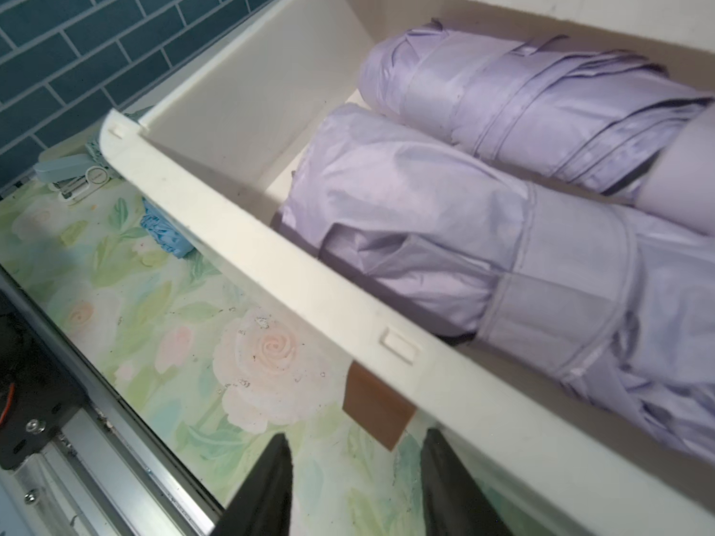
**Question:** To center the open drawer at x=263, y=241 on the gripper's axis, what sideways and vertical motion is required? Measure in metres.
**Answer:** You'd move 0.025 metres left and 0.051 metres up.

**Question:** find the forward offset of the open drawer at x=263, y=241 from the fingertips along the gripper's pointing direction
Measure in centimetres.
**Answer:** 2.2 centimetres more.

